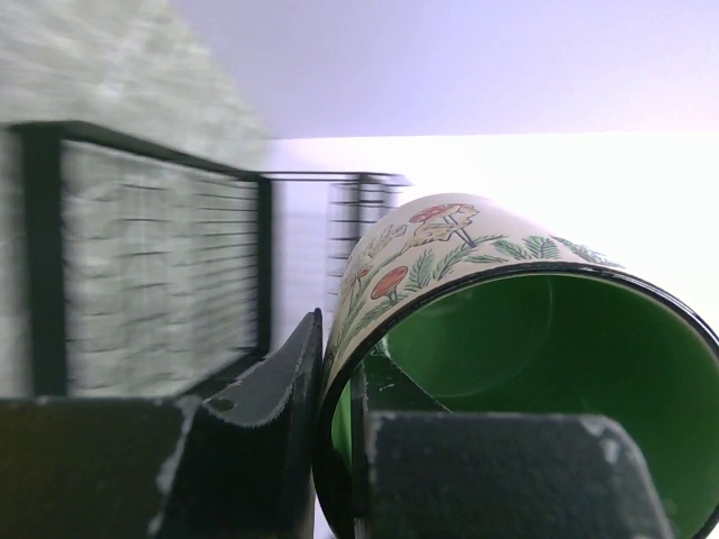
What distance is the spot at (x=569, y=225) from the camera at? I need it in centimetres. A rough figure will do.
Close to 72 cm.
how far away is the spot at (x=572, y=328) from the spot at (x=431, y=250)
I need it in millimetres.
It comes to 78 mm.
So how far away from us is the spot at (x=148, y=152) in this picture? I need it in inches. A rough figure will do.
About 17 in from the camera.
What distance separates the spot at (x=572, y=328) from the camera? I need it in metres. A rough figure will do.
I'd estimate 0.15 m.
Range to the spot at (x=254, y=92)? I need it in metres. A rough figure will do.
Estimated at 0.70 m.
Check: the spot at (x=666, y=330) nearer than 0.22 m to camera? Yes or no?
Yes.
